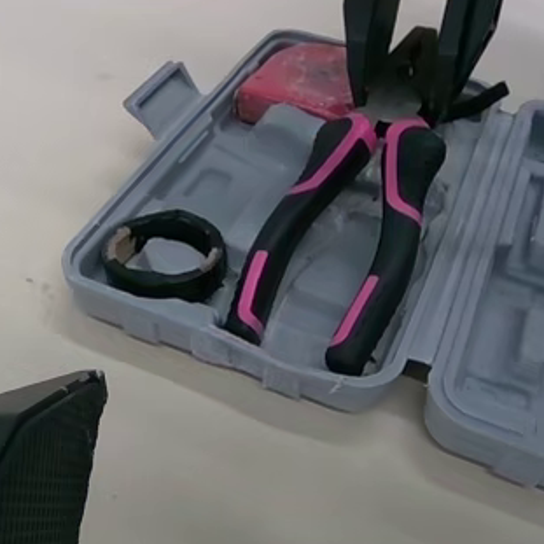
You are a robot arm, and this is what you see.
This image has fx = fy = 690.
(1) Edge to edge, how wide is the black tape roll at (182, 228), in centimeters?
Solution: approximately 4.2 centimeters
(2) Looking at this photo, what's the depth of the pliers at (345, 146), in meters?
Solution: approximately 0.251 meters
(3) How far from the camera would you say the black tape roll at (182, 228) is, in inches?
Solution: approximately 9.9 inches
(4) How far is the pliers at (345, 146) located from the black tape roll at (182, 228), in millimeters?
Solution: approximately 66 millimeters
